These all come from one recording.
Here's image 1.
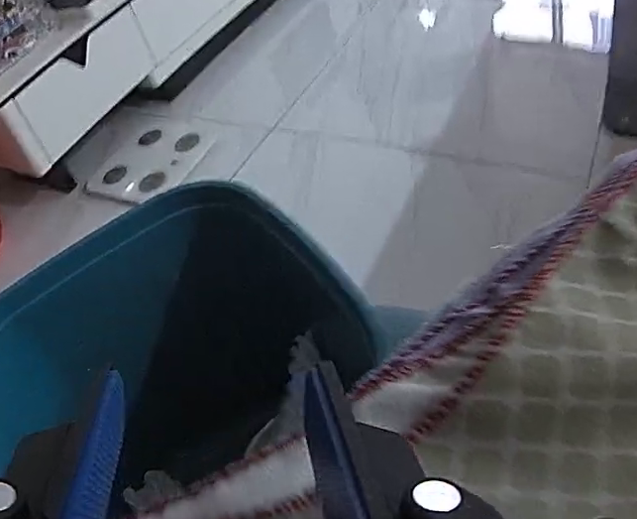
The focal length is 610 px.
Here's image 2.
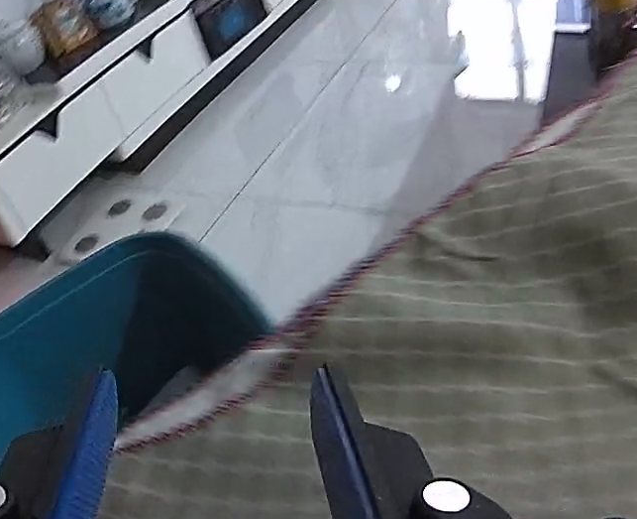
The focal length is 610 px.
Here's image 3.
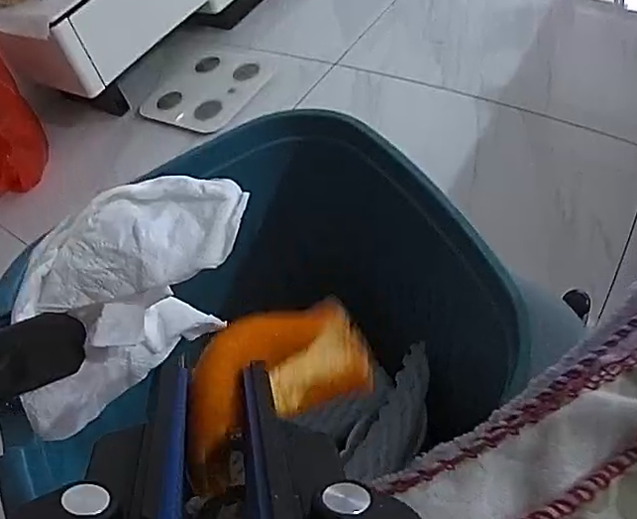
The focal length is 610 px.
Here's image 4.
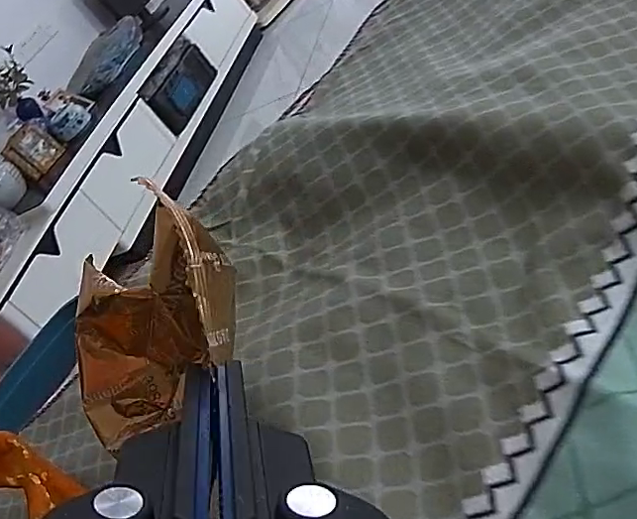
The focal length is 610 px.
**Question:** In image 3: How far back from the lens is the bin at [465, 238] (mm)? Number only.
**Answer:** 218

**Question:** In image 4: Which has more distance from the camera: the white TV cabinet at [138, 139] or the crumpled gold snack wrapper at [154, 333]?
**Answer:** white TV cabinet

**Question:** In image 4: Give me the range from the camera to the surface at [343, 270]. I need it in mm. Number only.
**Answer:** 225

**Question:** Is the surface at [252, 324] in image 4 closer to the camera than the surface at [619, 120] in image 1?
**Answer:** Yes

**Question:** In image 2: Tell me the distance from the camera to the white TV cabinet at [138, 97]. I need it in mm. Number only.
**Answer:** 1753

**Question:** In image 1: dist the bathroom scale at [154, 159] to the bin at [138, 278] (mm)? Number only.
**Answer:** 1290

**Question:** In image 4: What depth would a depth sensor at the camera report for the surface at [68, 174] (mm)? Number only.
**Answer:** 1734

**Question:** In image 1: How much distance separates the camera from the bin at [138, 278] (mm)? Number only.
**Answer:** 338

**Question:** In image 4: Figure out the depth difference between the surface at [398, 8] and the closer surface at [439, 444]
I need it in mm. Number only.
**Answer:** 187

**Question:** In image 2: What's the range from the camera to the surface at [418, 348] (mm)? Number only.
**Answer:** 190

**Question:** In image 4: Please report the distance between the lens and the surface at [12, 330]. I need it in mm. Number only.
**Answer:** 1501

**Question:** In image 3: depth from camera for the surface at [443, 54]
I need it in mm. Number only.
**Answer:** 1388

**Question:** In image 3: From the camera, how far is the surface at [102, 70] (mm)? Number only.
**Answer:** 1374

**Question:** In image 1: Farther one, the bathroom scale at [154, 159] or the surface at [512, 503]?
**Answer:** bathroom scale at [154, 159]

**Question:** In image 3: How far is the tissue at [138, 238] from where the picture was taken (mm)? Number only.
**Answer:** 167

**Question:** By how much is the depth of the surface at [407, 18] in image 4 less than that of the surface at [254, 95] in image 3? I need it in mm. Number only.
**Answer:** 1096

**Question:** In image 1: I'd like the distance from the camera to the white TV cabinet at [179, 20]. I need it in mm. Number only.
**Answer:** 1659

